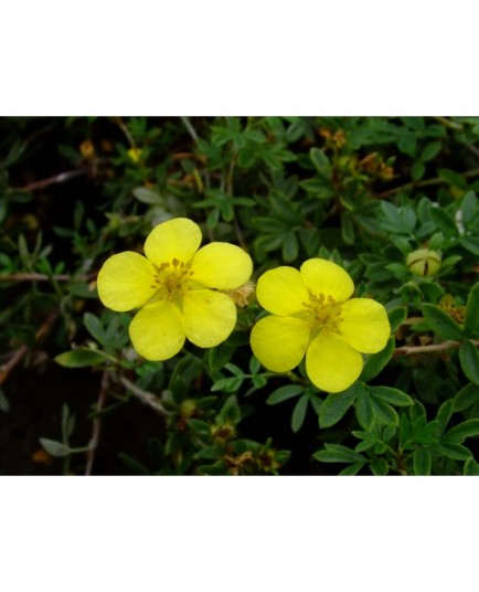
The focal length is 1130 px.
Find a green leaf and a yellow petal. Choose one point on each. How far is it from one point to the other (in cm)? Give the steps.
Green leaf: at (80, 358), depth: about 26.8 cm
Yellow petal: at (221, 266), depth: about 21.3 cm
Offset across the image: about 4.0 cm
Depth offset = 26.8 - 21.3 = 5.5 cm
Straight-line distance = sqrt(offset across the image^2 + depth offset^2) = sqrt(4.0^2 + 5.5^2) = 6.8 cm
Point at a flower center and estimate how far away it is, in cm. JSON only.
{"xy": [322, 313], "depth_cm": 21.2}
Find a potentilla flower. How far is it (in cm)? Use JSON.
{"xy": [176, 288], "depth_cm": 21.4}
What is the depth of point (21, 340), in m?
0.31
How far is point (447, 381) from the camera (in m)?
0.26
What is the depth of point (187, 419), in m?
0.27
